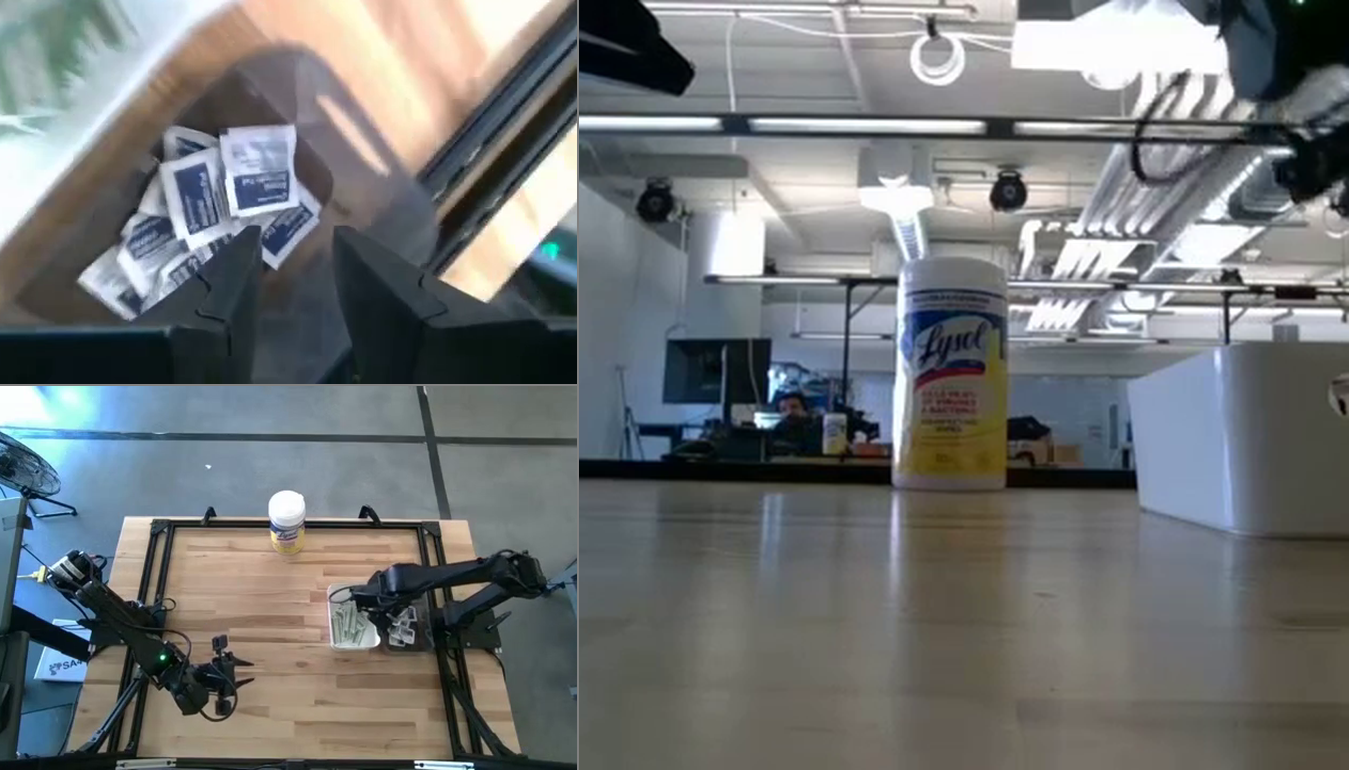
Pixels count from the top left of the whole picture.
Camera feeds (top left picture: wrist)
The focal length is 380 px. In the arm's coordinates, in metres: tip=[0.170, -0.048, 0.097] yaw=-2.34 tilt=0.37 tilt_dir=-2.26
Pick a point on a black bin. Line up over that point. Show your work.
Black bin: at (288, 80)
Spot straight below the gripper: (214, 147)
Offset right in the image ≈ 0.046 m
Offset up in the image ≈ 0.035 m
Image right, in the arm's axes = (cos(yaw), sin(yaw)) = (cos(-2.34), sin(-2.34)) = (-0.696, -0.718)
Image up, in the arm's axes = (-sin(yaw), cos(yaw)) = (0.718, -0.696)
Move = offset right * image right + offset up * image up = 0.046 * (-0.696, -0.718) + 0.035 * (0.718, -0.696) = (-0.007, -0.057) m
Goal = tip + move = (0.170, -0.048) + (-0.007, -0.057) = (0.163, -0.105) m
Distance to move = sqrt((-0.007)^2 + (-0.057)^2) = 0.057 m
Lined up already (within 0.02 m)? 0.057 >= 0.02, so no
